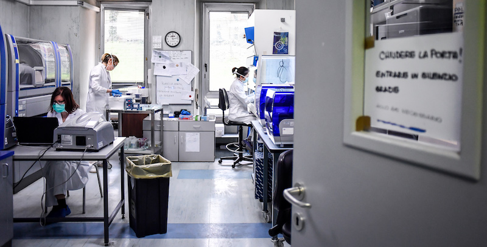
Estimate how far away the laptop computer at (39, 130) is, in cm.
317.6
